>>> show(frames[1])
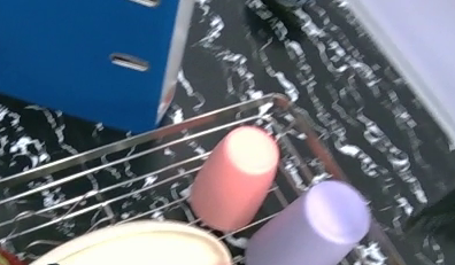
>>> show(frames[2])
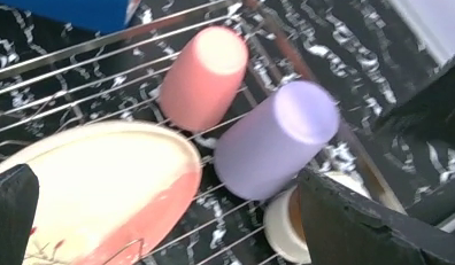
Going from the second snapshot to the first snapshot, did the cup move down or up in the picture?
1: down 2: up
1
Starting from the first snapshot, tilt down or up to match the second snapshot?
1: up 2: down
2
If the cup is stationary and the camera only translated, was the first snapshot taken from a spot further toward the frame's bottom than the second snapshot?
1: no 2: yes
1
